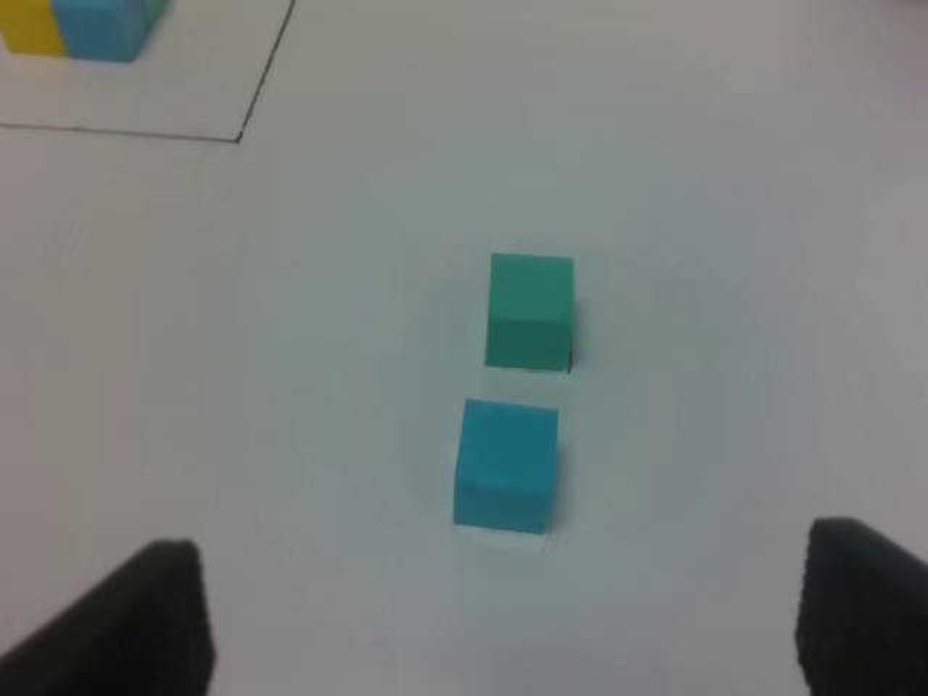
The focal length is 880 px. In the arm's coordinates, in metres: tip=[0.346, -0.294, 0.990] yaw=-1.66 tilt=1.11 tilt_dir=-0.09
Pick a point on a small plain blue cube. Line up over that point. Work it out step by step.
Small plain blue cube: at (508, 456)
Spot straight below the gripper: below the picture
Error right in the picture ≈ 0.022 m
Error up in the picture ≈ 0.147 m
Picture right, in the arm's axes = (cos(yaw), sin(yaw)) = (cos(-1.66), sin(-1.66)) = (-0.089, -0.996)
Picture up, in the arm's axes = (-sin(yaw), cos(yaw)) = (0.996, -0.089)
Move = error right × picture right + error up × picture up = 0.022 × (-0.089, -0.996) + 0.147 × (0.996, -0.089) = (0.144, -0.035) m
Goal = tip + move = (0.346, -0.294) + (0.144, -0.035) = (0.490, -0.329) m
Distance to move = √(0.144² + (-0.035)²) = 0.148 m
Lined up before the move (within 0.02 m)? 0.148 ≥ 0.02, so no
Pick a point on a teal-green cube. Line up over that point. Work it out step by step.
Teal-green cube: at (529, 325)
Spot straight below the gripper: below the picture
Error right in the picture ≈ 0.037 m
Error up in the picture ≈ 0.219 m
Picture right, in the arm's axes = (cos(yaw), sin(yaw)) = (cos(-1.66), sin(-1.66)) = (-0.089, -0.996)
Picture up, in the arm's axes = (-sin(yaw), cos(yaw)) = (0.996, -0.089)
Move = error right × picture right + error up × picture up = 0.037 × (-0.089, -0.996) + 0.219 × (0.996, -0.089) = (0.215, -0.056) m
Goal = tip + move = (0.346, -0.294) + (0.215, -0.056) = (0.561, -0.350) m
Distance to move = √(0.215² + (-0.056)²) = 0.222 m
Lined up before the move (within 0.02 m)? 0.222 ≥ 0.02, so no
